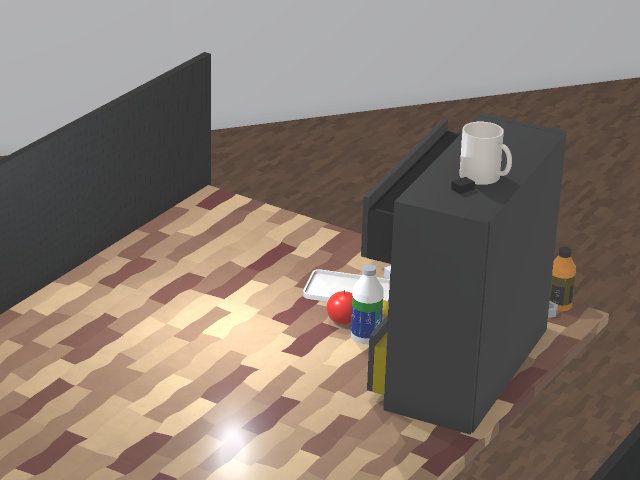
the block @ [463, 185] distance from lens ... 3.60 meters.
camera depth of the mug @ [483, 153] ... 3.62 meters.
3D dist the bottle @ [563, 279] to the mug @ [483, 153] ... 0.64 meters.
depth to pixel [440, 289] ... 3.61 meters.
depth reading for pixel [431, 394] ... 3.74 meters.
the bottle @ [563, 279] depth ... 4.15 meters.
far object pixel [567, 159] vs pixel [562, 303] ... Pixel [567, 159].
